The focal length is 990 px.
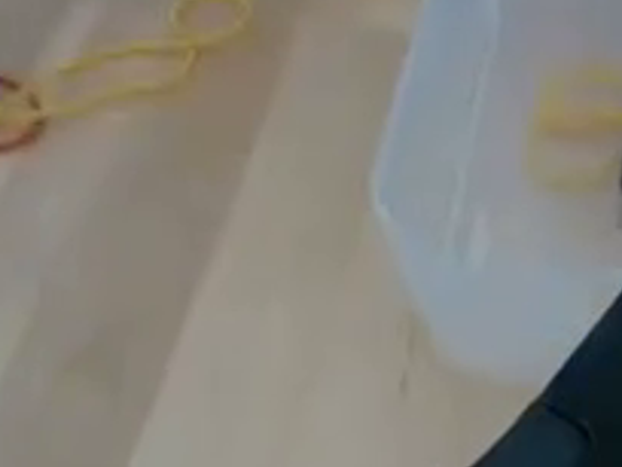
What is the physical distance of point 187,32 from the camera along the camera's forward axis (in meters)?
0.415

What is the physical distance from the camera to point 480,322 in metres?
0.316

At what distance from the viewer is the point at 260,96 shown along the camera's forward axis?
391mm

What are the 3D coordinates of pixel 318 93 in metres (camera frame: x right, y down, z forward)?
(0.004, -0.054, 0.388)

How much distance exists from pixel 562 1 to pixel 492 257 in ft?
0.419

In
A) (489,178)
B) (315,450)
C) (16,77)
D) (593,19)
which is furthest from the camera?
(16,77)

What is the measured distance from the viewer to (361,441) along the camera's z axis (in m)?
0.309

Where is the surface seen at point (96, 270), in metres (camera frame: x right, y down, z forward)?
(-0.069, 0.011, 0.358)

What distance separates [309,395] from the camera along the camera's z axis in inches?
12.59

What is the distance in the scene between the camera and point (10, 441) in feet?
1.074

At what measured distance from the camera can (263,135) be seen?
380 millimetres

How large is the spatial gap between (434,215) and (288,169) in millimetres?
59

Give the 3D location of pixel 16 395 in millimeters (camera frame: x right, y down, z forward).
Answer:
(-86, 48, 336)

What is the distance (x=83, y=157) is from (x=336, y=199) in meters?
0.095

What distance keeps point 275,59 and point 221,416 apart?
0.487 ft

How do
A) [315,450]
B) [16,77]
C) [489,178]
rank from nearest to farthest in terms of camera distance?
[315,450]
[489,178]
[16,77]

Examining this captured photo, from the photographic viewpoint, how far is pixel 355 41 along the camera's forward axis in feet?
1.318

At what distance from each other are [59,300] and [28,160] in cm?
6.3

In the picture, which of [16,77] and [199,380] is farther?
[16,77]

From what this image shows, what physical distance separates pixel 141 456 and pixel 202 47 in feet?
0.549

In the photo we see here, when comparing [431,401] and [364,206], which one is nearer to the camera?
[431,401]

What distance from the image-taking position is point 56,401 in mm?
333

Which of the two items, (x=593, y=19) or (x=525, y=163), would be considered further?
(x=593, y=19)
